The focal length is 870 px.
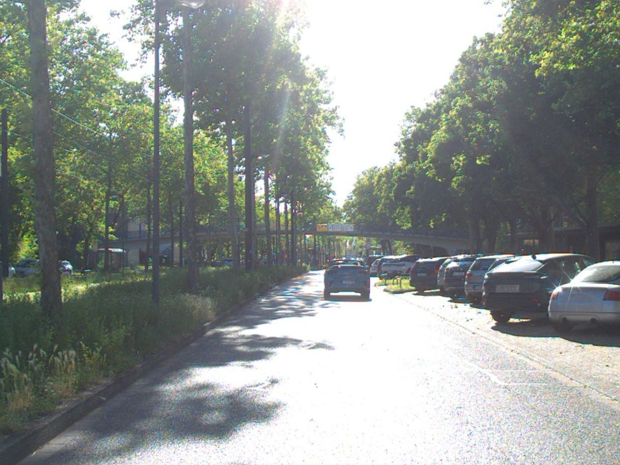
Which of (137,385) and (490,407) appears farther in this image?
(137,385)

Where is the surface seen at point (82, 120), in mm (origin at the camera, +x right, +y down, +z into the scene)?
(-12603, -5865, 48888)

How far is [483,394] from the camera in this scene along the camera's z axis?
33.0ft

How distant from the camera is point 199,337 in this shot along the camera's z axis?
16.3 metres

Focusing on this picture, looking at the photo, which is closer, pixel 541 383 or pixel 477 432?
pixel 477 432

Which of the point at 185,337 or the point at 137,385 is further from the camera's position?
the point at 185,337

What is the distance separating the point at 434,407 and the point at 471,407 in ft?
1.29

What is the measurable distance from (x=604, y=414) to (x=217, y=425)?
390 centimetres

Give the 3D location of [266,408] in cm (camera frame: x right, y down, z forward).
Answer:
(-45, 175, 905)

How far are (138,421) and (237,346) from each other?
23.3 feet

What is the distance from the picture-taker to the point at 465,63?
133 ft

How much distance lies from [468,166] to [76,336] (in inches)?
1660

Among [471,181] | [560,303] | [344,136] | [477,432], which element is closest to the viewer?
[477,432]

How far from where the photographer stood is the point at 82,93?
149 feet

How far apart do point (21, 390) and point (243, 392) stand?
3.03 metres

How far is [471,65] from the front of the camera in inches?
1604

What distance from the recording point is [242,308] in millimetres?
25736

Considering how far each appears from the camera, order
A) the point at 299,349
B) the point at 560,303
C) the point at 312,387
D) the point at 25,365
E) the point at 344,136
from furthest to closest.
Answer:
the point at 344,136
the point at 560,303
the point at 299,349
the point at 312,387
the point at 25,365

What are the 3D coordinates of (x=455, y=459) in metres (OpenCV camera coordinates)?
(1.11, 1.66, 6.64)

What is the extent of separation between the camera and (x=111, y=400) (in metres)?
9.27

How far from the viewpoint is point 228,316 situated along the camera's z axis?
21749 mm

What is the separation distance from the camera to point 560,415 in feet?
28.3

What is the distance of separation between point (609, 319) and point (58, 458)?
11871 mm
